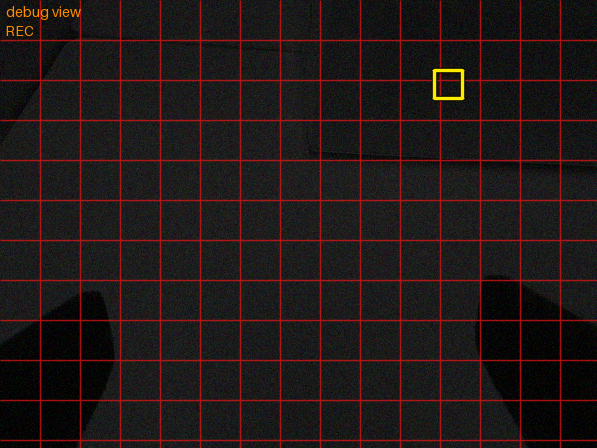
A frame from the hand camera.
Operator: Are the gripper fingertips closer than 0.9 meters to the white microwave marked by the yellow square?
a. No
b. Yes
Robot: b.
